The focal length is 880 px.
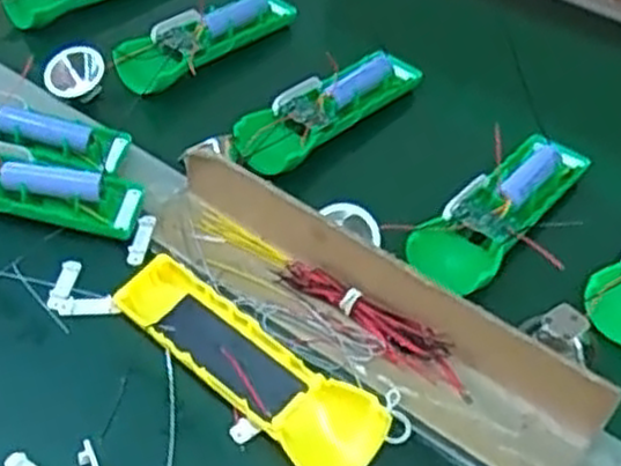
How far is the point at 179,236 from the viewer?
562mm

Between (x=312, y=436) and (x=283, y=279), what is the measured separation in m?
0.106

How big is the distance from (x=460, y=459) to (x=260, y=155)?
24.7 cm

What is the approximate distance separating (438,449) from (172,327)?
0.521 ft

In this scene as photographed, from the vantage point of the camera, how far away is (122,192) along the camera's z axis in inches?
21.97

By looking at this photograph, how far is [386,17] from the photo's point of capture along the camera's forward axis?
0.966m

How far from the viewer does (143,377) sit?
1.582 feet

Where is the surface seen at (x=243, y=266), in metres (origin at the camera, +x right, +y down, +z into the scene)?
(-0.044, 0.020, 0.542)

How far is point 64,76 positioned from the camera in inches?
25.56

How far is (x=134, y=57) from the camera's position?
669 mm

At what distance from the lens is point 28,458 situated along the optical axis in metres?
0.436

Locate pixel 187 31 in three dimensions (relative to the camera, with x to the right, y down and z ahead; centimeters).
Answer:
(-10.2, -16.2, 69.7)

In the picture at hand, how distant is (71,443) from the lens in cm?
44.7

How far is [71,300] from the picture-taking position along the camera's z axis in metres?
0.511

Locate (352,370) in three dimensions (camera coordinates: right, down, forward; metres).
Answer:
(0.019, 0.076, 0.502)
